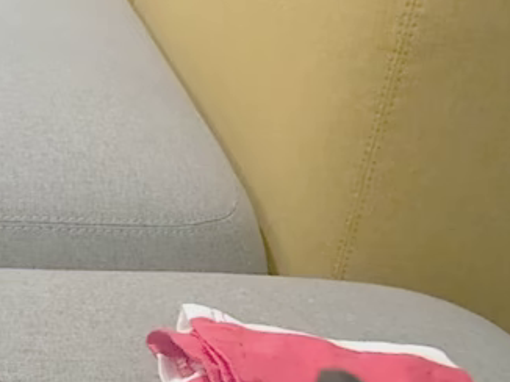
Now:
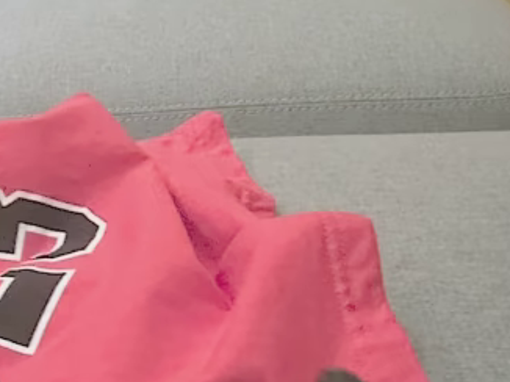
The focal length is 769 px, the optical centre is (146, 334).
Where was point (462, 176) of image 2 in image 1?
[112, 335]
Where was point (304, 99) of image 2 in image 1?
out of view
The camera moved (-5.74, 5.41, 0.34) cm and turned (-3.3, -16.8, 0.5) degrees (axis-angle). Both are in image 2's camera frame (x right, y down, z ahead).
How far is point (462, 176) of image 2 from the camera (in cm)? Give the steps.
Same point in image 1: (112, 335)
Lens distortion: small
With the camera's turn undone = (112, 335) rotated by (3.3, 16.8, -0.5) degrees = (342, 289)
Parallax in x = 342 - 462 = -120 px
Pixels from centre = 342 - 146 = 196 px
Depth = (focal length · move right - pixels from centre · move ahead) / parallax = (769 · (-5.74) - 196 · 0.34) / (-120) = (-4414.06 - 66.64) / (-120) = -4480.7 / (-120) = 37.3 cm
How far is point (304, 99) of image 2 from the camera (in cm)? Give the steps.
Same point in image 1: out of view, so can't triangulate
Depth ≈ 56.5 cm
